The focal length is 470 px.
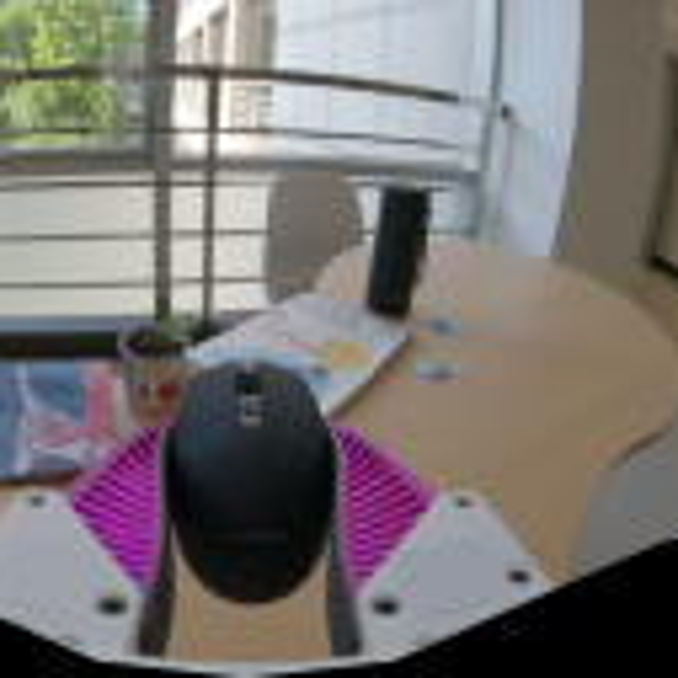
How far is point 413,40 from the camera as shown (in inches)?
97.04

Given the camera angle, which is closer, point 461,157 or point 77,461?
point 77,461

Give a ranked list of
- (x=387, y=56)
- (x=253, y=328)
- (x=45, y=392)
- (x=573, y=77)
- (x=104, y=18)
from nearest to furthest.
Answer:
(x=45, y=392), (x=253, y=328), (x=104, y=18), (x=573, y=77), (x=387, y=56)

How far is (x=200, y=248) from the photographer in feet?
5.91

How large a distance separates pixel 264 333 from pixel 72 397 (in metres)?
0.28

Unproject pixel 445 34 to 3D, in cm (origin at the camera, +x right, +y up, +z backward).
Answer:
(69.5, 165.9, -219.9)

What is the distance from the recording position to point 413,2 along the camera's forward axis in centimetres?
234.7

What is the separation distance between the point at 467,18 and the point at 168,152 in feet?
5.79

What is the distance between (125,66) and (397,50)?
1998 millimetres

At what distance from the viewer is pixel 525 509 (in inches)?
17.26

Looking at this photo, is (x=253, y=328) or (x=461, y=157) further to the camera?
(x=461, y=157)

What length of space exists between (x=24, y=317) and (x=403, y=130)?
6.519 feet

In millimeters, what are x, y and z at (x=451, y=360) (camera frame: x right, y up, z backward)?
(168, -36, -686)

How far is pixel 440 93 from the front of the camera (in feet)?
6.08

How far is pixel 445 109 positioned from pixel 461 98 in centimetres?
29.4

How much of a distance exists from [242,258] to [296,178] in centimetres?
58.0

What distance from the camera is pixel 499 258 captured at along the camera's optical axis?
3.704 feet

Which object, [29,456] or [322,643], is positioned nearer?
[322,643]

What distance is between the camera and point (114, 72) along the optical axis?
1.30 meters

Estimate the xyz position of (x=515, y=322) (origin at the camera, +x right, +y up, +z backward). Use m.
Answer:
(0.326, 0.018, -0.818)

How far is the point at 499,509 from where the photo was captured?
43.7cm

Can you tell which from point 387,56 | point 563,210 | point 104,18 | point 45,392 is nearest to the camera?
point 45,392

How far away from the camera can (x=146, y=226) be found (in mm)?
1696
